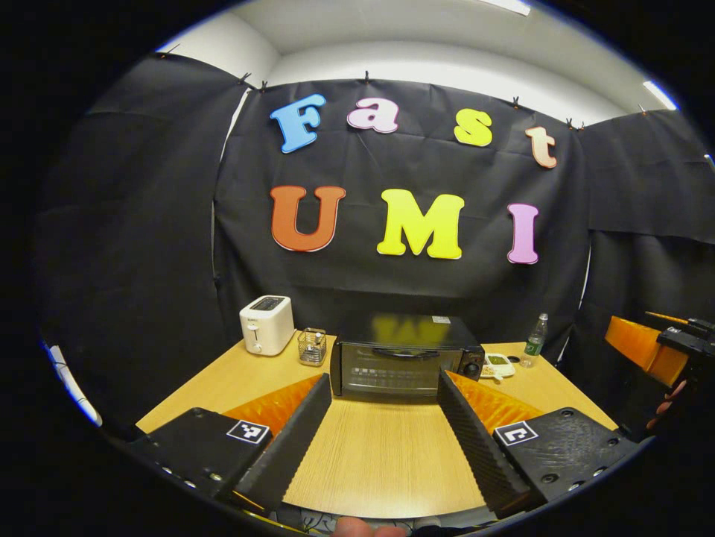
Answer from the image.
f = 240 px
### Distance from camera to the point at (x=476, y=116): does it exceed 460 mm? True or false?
true

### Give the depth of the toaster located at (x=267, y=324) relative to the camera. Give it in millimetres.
611 mm

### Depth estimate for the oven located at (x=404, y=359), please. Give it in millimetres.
424 mm

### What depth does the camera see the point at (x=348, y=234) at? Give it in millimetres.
874 mm

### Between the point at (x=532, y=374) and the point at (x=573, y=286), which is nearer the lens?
the point at (x=532, y=374)

